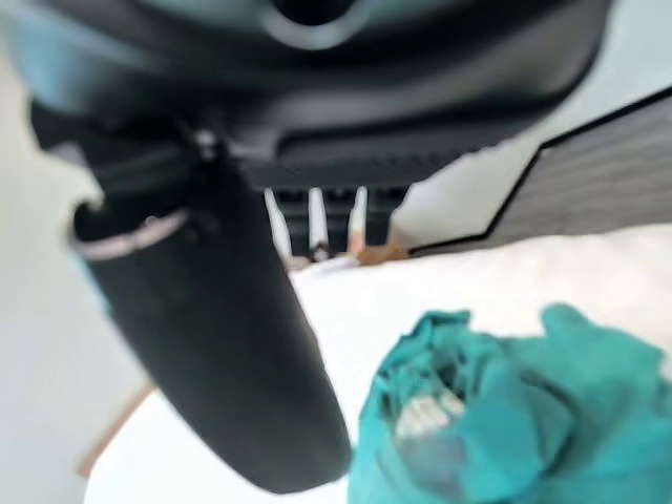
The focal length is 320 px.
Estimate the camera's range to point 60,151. 5.0 centimetres.
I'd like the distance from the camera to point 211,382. 6.7 centimetres.
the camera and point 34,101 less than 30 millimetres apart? Nope.
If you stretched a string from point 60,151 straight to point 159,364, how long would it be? 4.1 centimetres.
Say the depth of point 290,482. 9.1 centimetres.
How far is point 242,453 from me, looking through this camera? 7.7 centimetres.
